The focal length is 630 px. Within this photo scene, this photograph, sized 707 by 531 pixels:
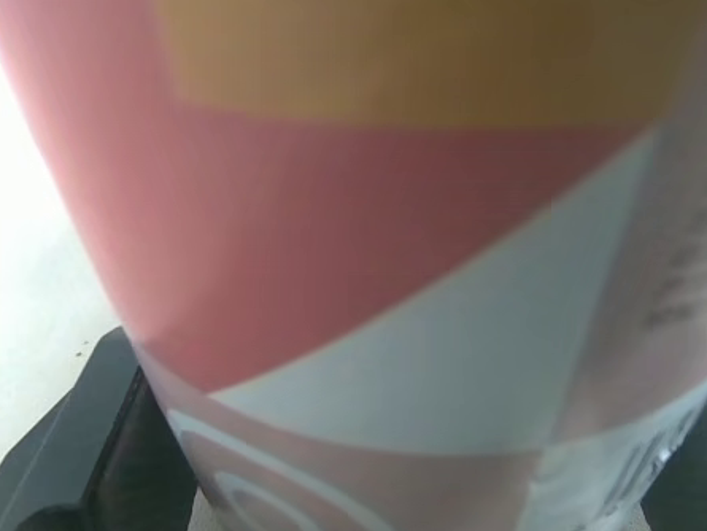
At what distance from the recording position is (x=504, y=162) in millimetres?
41

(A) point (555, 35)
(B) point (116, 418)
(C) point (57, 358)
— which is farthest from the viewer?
(C) point (57, 358)

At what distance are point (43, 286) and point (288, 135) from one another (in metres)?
0.11

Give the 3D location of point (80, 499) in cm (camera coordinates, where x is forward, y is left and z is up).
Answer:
(5.5, 2.5, -2.1)

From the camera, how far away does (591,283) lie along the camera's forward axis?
1.86 inches

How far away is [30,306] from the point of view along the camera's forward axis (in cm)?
12.7

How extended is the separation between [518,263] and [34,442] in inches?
1.94

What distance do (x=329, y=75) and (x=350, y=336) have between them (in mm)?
21

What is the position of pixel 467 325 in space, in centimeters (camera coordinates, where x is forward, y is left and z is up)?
(4.9, -0.9, -0.5)

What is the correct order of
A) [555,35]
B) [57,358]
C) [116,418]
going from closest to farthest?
[555,35]
[116,418]
[57,358]

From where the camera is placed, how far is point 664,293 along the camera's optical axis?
0.05 meters

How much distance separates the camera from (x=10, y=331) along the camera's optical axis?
4.79 inches

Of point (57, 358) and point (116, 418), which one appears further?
point (57, 358)

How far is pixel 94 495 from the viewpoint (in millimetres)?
56

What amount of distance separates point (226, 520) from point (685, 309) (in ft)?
0.17

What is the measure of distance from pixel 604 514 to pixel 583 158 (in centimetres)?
3.9

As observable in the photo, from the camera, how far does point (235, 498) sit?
61mm

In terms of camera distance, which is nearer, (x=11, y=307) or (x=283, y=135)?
(x=283, y=135)

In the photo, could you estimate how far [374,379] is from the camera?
0.174 ft

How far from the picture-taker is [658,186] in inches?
1.70

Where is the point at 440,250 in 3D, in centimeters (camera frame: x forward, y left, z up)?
(4.5, -0.6, 0.1)
